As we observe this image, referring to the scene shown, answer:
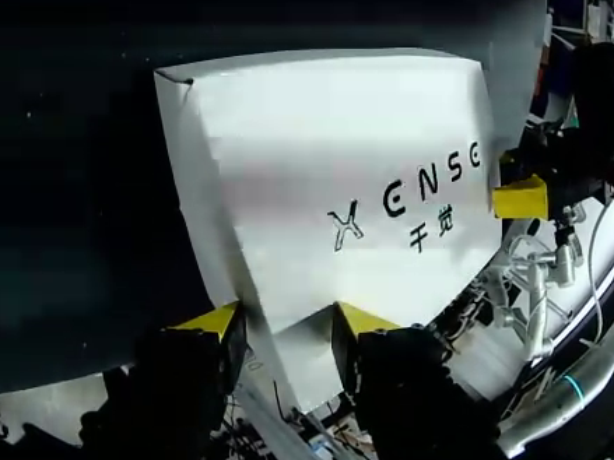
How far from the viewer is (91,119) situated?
88mm

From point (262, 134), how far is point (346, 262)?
6.0 centimetres

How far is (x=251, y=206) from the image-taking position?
93mm

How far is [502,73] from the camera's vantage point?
28.8 centimetres

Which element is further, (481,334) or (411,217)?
(481,334)

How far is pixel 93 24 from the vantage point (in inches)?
2.61

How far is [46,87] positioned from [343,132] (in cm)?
11.7

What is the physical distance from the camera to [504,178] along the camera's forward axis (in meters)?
0.190

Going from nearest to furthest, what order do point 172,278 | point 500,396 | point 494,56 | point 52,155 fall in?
point 52,155, point 172,278, point 494,56, point 500,396

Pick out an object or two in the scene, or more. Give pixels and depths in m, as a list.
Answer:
- box (330, 162): 0.103 m
- printing (407, 206): 0.130 m

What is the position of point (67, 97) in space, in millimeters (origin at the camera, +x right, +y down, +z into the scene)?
(-91, -48, 76)

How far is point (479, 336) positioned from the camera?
479.3cm

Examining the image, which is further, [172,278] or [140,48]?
[172,278]

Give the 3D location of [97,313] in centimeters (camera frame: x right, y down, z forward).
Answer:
(-12.2, 5.4, 13.8)

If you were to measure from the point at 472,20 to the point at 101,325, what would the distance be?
15.13 inches

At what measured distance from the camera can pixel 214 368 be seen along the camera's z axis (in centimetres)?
7.3

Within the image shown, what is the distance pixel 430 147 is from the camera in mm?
130

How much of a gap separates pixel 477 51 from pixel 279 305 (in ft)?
0.985
